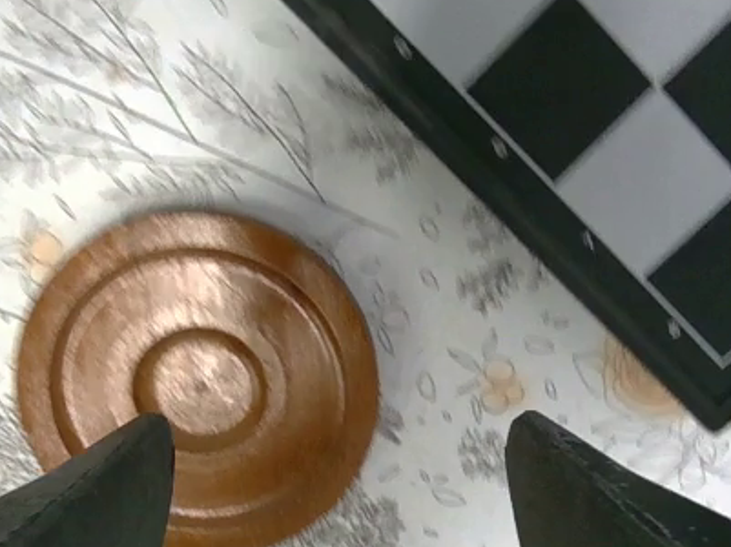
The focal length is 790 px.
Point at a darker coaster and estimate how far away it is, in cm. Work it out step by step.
Pixel: (197, 327)
Endpoints: (54, 276), (353, 477)
Size in the image = √((353 - 54)² + (477 - 276)²) = 360 px
Actual size ≈ 10.8 cm
Distance = focal length · actual size / size in the image = 790 · 10.8 / 360 = 23.7 cm
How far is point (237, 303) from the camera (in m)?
0.23
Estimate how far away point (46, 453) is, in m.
0.24
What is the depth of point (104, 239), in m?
0.23
